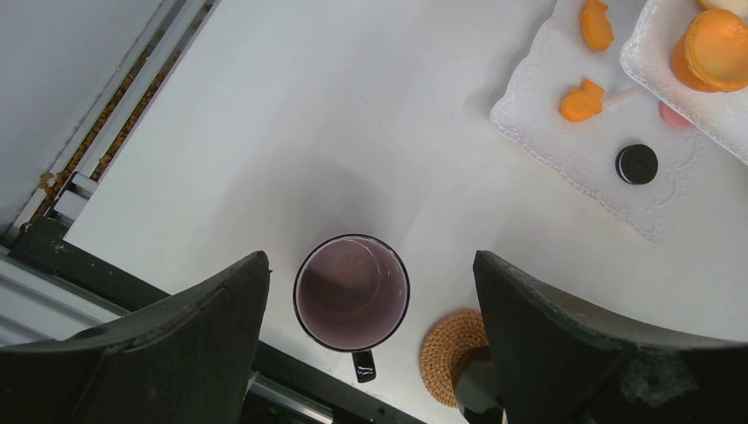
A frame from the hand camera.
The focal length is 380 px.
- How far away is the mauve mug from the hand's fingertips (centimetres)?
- 22.7 cm.
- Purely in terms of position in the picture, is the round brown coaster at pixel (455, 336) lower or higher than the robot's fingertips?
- Lower.
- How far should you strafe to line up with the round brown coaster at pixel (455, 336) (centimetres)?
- 8.4 cm to the right.
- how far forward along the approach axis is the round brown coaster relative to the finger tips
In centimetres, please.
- 6.9 cm.
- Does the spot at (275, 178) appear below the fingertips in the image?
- No.
